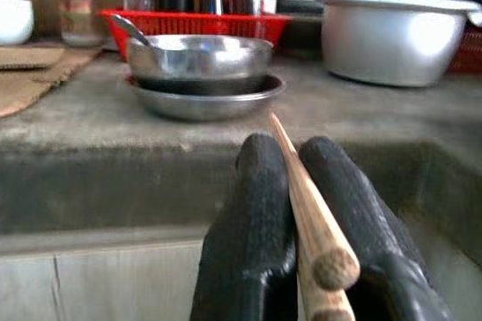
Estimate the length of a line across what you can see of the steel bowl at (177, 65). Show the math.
True span ≈ 12.9 cm
Edge pixels: (129, 65), (267, 65)
Apparent span = 267 - 129 = 138 px
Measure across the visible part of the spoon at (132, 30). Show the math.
True span ≈ 4.1 cm
Edge pixels: (113, 14), (152, 47)
Apparent span = sqrt((152 - 113)^2 + (47 - 14)^2) = 51 px
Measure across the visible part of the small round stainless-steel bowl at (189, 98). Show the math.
True span ≈ 12.3 cm
Edge pixels: (139, 99), (274, 97)
Apparent span = sqrt((274 - 139)^2 + (99 - 97)^2) = 135 px
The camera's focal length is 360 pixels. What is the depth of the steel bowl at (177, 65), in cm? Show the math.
Depth = focal length * true span / apparent span = 360 * 12.9 / 138 = 33.7 cm
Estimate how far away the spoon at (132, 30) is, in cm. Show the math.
Depth = focal length * true span / apparent span = 360 * 4.1 / 51 = 28.9 cm
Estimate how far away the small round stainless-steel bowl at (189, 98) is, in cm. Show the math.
Depth = focal length * true span / apparent span = 360 * 12.3 / 135 = 32.8 cm
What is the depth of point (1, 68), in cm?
44.4
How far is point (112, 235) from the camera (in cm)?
29.4
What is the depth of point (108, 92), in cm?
40.7
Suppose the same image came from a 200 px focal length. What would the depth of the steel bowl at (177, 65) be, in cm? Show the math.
Depth = focal length * true span / apparent span = 200 * 12.9 / 138 = 18.7 cm
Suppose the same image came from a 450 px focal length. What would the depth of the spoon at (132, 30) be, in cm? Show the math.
Depth = focal length * true span / apparent span = 450 * 4.1 / 51 = 36.2 cm
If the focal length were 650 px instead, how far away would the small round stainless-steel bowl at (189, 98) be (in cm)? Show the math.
Depth = focal length * true span / apparent span = 650 * 12.3 / 135 = 59.2 cm
